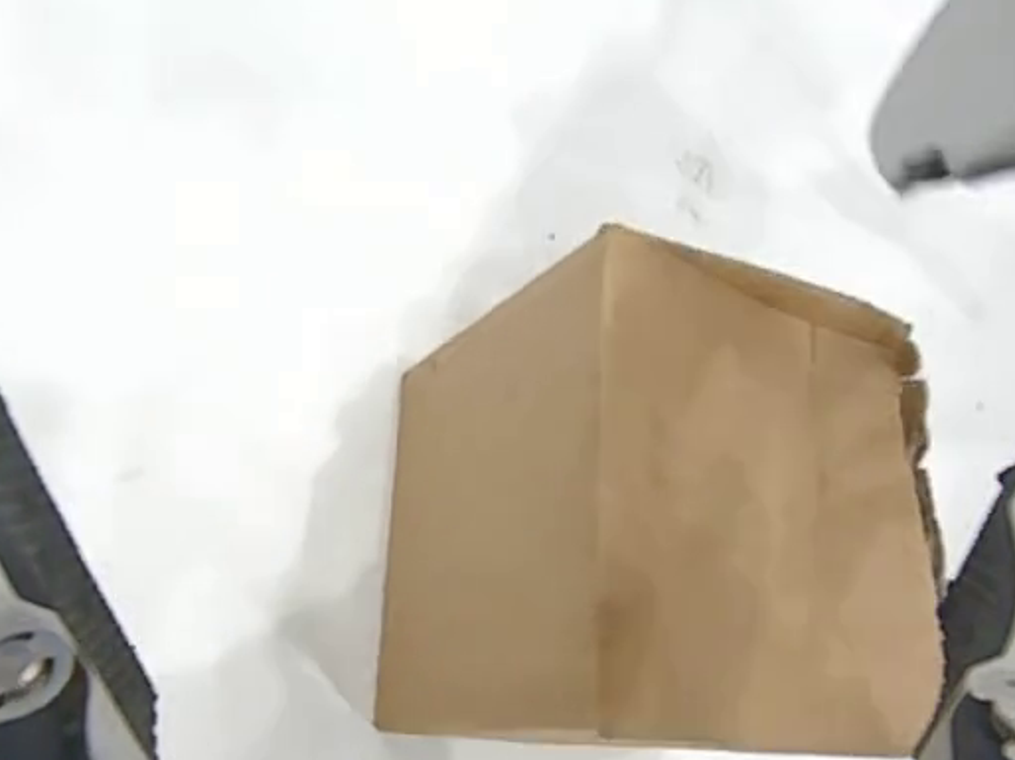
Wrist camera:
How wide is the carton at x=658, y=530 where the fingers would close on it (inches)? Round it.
Approx. 4 in.
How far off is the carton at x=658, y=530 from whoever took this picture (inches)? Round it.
Approx. 6 in.
